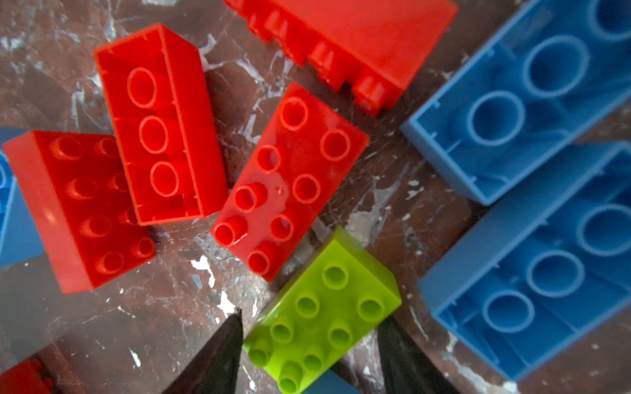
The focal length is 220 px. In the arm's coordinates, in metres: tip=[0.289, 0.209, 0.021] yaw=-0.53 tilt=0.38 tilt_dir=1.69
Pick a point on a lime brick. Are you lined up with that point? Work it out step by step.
Lime brick: pixel (324, 307)
Going straight down, the gripper lands at: (308, 324)
Offset right in the picture ≈ 0.008 m
Offset up in the picture ≈ 0.013 m
Picture right, in the arm's axes = (cos(yaw), sin(yaw)) = (cos(-0.53), sin(-0.53)) = (0.863, -0.506)
Picture up, in the arm's axes = (-sin(yaw), cos(yaw)) = (0.506, 0.863)
Move = offset right × picture right + offset up × picture up = 0.008 × (0.863, -0.506) + 0.013 × (0.506, 0.863) = (0.013, 0.007) m
Goal = tip + move = (0.289, 0.209) + (0.013, 0.007) = (0.302, 0.216) m
Length of the move = √(0.013² + 0.007²) = 0.015 m
Lined up (within 0.02 m)? 0.015 < 0.02, so yes
